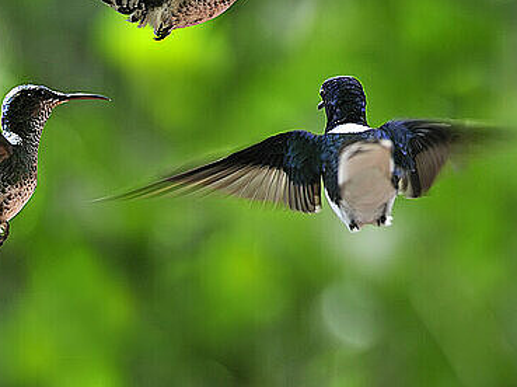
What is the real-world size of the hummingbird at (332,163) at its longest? ~150 mm
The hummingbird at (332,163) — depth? ~589 mm
